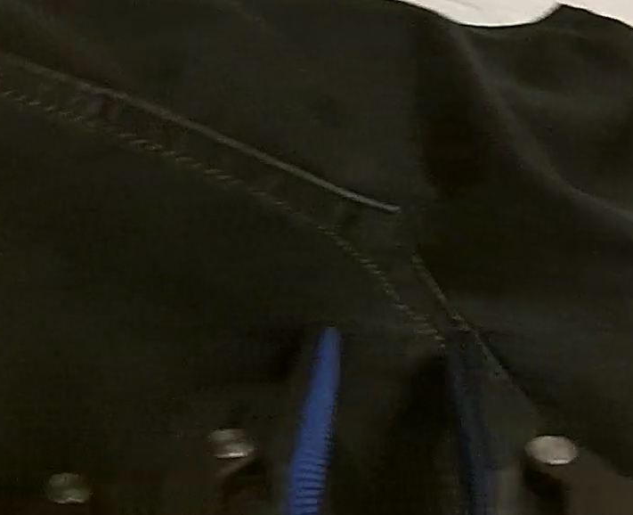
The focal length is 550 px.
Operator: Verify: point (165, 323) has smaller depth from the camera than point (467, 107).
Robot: yep
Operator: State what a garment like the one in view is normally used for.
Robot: It is normally worn to cover the body.
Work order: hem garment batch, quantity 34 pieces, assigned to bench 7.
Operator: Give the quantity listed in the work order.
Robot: 34 pieces
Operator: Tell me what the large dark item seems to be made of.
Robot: Woven fabric
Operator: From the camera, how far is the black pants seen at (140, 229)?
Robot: 102 mm or so.
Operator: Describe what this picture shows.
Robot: A blurry close-up shows dark stitched cloth with a pale area behind it, and blue ribbed gripper fingers and shiny round metal parts near the bottom edge.
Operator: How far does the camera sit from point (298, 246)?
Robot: Point (298, 246) sits about 116 mm away.
